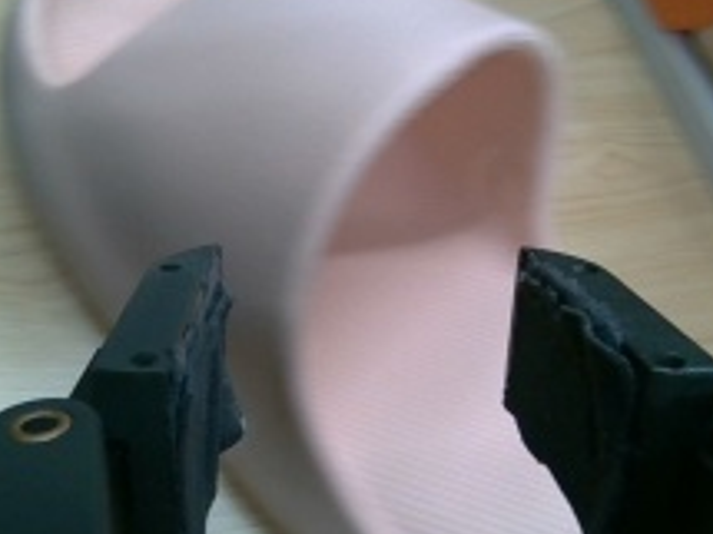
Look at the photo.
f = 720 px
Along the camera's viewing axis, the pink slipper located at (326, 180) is 0.131 m out.
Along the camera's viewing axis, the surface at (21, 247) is 0.181 m out.
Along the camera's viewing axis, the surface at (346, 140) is 0.131 m out.
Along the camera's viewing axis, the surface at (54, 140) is 0.168 m out.
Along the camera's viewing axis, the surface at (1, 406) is 0.161 m out.
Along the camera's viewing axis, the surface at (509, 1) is 0.275 m out.
